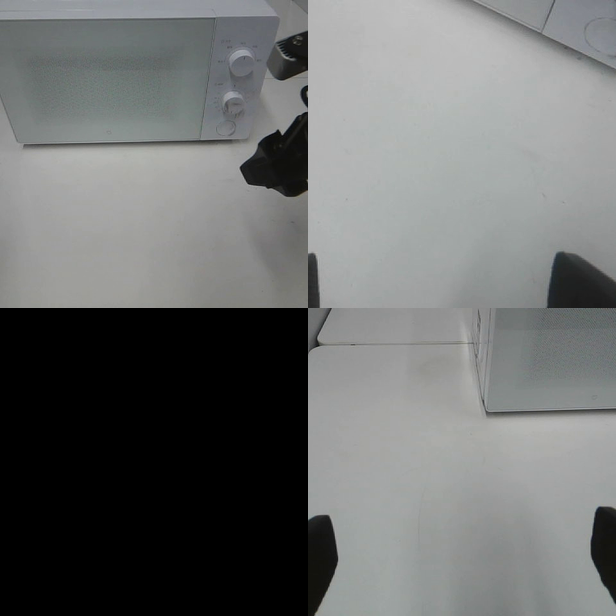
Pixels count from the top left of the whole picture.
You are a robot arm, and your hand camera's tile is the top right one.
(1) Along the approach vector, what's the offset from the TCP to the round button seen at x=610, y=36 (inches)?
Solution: 8.0
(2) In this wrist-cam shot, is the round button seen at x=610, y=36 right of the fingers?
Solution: yes
